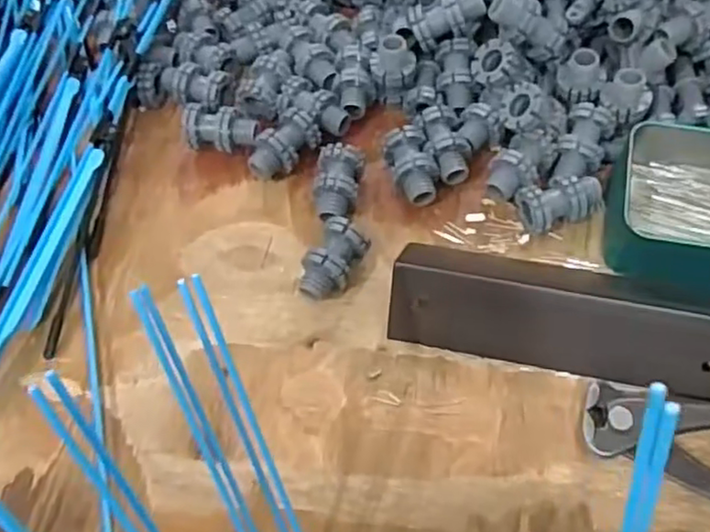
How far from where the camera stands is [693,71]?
0.327 metres

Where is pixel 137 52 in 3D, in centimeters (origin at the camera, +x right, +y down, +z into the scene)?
(-11.6, -11.4, 33.9)

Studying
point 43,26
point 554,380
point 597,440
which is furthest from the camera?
point 43,26

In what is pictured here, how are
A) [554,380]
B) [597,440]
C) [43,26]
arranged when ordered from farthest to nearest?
[43,26] > [554,380] > [597,440]

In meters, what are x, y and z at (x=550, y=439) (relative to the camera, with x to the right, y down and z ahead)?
(0.082, 0.073, 0.260)

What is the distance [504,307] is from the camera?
0.266 metres

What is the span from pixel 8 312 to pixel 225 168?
125mm

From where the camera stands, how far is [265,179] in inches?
12.95

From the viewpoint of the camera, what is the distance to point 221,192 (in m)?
0.330

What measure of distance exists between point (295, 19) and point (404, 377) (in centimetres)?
21.2

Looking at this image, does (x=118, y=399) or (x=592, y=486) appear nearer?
(x=592, y=486)

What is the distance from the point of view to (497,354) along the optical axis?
27.0 cm

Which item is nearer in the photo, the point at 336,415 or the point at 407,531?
the point at 407,531

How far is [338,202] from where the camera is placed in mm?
301

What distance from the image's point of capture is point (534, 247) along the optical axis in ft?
0.985

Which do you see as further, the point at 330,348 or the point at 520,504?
the point at 330,348

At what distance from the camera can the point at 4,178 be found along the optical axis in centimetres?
33.2

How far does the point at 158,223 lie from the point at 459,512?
20.0 cm

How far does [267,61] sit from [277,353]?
162 mm

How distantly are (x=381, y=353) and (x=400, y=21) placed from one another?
18.2 centimetres

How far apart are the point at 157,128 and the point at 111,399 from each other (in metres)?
0.155

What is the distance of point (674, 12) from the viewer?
1.034ft

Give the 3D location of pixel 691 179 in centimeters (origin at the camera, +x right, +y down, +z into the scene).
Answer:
(16.7, -4.3, 30.5)
